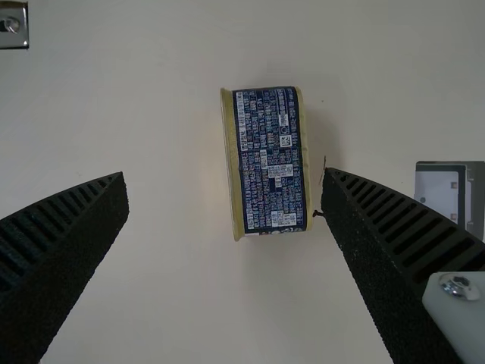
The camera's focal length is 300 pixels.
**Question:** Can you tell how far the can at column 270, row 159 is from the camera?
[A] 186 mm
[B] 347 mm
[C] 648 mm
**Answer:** A

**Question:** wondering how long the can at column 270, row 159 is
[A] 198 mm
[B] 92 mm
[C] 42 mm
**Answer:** B

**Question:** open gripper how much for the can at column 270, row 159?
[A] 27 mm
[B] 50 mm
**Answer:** B

